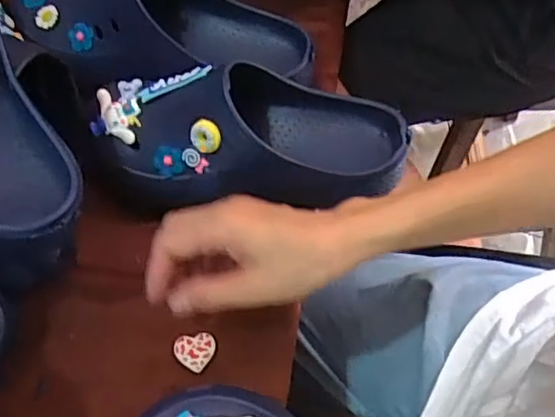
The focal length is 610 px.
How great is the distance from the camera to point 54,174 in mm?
388

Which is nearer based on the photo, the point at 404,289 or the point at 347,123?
the point at 347,123

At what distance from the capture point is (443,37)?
0.627 m

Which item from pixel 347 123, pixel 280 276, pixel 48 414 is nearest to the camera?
pixel 280 276

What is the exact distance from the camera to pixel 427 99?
686 millimetres

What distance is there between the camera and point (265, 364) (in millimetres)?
449

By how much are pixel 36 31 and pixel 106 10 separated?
7.6 centimetres

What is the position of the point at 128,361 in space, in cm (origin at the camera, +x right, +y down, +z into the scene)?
(-11.1, 11.4, 46.0)

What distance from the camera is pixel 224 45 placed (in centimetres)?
57.1

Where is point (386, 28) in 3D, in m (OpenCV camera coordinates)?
(0.115, -0.190, 0.644)

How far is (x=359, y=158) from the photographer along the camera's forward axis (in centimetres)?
51.3

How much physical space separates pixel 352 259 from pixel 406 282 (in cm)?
22.0

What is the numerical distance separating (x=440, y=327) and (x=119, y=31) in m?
0.390

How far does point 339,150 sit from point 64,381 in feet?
0.916

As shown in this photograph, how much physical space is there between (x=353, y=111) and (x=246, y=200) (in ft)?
0.532

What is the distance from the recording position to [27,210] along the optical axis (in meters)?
0.391

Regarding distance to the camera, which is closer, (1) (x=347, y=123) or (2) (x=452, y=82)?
(1) (x=347, y=123)

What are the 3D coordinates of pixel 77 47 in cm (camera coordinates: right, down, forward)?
(-18.5, -14.9, 55.6)

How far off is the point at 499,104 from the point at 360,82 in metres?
0.160

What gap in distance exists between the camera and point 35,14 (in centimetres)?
57.7

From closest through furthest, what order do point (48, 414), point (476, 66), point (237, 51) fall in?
point (48, 414) < point (237, 51) < point (476, 66)

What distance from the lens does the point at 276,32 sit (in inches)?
22.33

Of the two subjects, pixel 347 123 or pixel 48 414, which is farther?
pixel 347 123
